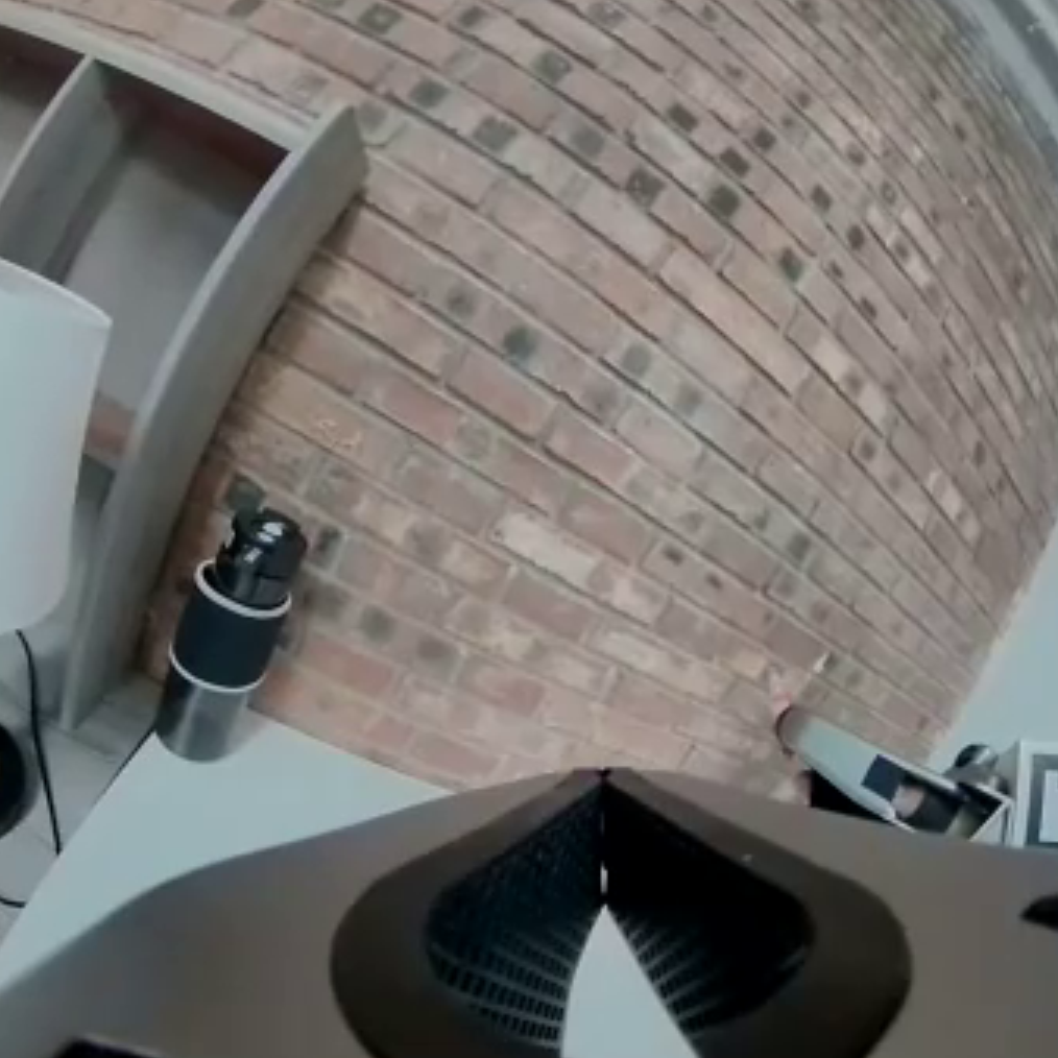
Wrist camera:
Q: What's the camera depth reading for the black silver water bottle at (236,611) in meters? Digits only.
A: 0.340
